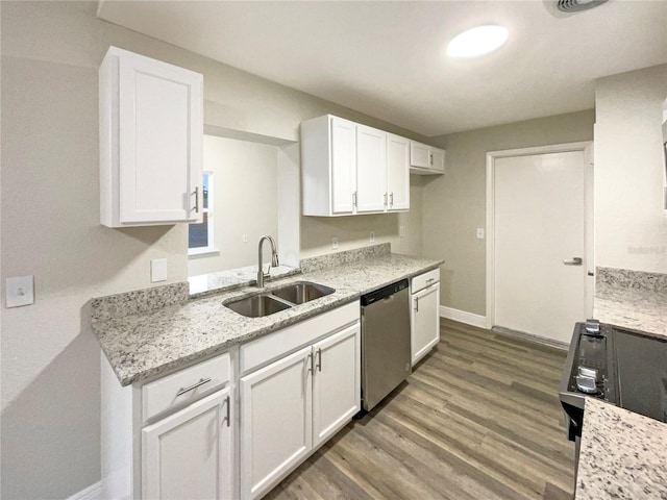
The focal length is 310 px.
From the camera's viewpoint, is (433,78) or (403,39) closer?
(403,39)

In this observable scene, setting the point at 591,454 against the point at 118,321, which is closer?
the point at 591,454

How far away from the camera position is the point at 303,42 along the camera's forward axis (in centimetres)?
178

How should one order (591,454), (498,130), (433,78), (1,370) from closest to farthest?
(591,454)
(1,370)
(433,78)
(498,130)

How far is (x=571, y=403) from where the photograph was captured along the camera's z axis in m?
0.94

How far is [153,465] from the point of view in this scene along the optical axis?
3.79 feet

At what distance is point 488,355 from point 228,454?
105 inches

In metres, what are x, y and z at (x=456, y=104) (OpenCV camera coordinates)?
(1.12, -1.32, 2.83)

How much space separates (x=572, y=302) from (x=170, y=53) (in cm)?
407

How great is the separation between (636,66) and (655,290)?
1.46 metres

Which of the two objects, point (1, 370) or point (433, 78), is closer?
point (1, 370)

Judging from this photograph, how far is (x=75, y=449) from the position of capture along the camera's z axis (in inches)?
59.9

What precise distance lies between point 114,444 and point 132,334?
50cm

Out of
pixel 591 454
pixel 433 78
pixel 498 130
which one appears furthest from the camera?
pixel 498 130

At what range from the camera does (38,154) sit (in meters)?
1.40

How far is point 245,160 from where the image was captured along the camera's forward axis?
4637 mm

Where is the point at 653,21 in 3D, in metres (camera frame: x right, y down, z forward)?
(1.61, -1.15, 1.57)

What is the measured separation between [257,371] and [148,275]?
0.83m

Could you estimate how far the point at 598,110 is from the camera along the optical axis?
2217 millimetres

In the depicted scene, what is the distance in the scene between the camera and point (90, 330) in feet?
5.08

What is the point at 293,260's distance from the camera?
105 inches

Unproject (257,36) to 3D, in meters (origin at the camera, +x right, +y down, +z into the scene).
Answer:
(-0.42, -1.18, 1.72)

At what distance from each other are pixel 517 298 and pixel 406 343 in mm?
1862
